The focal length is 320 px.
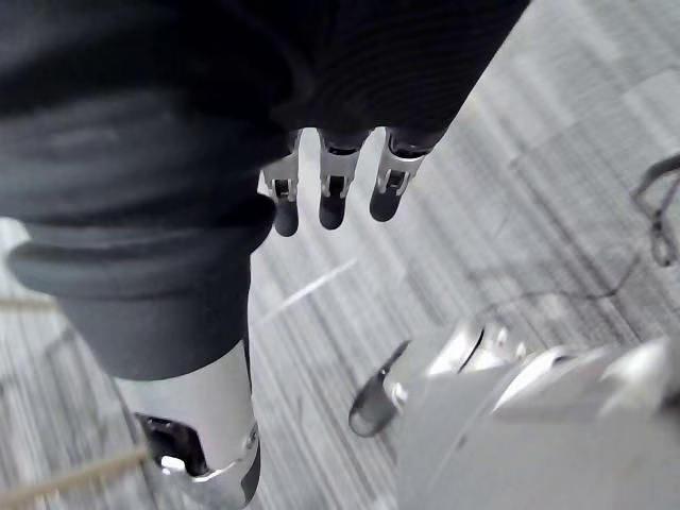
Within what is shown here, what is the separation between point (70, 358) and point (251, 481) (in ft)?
3.286

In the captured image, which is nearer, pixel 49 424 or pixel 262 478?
pixel 262 478

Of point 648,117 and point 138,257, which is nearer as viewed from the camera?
point 138,257

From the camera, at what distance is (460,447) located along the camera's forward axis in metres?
0.184

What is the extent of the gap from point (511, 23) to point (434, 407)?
246 millimetres

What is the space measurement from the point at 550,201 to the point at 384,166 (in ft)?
1.881

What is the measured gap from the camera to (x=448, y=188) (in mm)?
628

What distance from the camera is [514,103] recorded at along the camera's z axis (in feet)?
2.019

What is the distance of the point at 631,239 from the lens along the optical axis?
1.739 feet

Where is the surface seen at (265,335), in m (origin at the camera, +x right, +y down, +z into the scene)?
(-0.138, 0.144, 0.687)

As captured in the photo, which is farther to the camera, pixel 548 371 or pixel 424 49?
pixel 548 371

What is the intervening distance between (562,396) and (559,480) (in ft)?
0.126

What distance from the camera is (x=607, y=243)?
540mm

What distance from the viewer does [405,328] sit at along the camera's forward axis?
610mm

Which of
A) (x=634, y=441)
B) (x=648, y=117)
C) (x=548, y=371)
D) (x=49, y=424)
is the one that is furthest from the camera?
(x=49, y=424)

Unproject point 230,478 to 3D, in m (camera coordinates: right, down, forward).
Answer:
(-0.024, 0.051, 0.077)

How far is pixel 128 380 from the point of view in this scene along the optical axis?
2.38 inches

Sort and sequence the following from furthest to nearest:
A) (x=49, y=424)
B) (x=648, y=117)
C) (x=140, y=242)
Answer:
1. (x=49, y=424)
2. (x=648, y=117)
3. (x=140, y=242)

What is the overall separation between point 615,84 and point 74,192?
0.821m

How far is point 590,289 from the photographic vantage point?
21.18 inches

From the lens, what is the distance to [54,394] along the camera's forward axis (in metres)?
0.831

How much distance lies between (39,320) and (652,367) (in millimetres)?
1207

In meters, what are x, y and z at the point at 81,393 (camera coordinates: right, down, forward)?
(-0.618, 0.314, 0.803)
